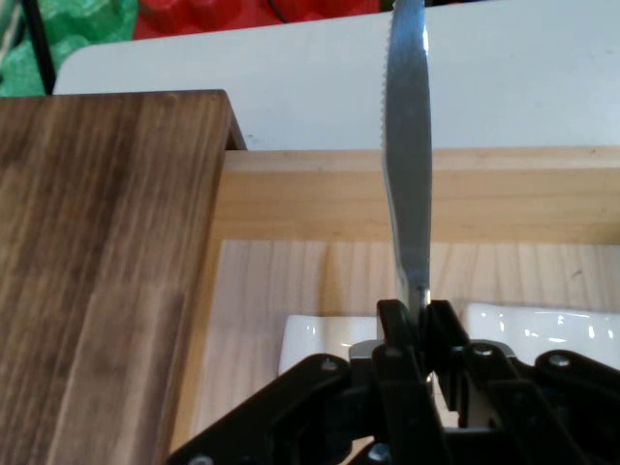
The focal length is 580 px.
Query: How far is it from the spot at [403, 272] over to the spot at [587, 139], in cm?
Result: 35.7 cm
Query: Who's farther from the camera here, the spot at [203, 379] or the spot at [587, 139]?
Result: the spot at [587, 139]
Query: What distance is the spot at [349, 297] from the camera at, in cm?
Result: 39.7 cm
Query: Distance of the spot at [96, 198] from the lens, in cm?
Result: 32.3 cm
Query: From the camera, how far is the spot at [403, 272], in cm?
Result: 17.7 cm
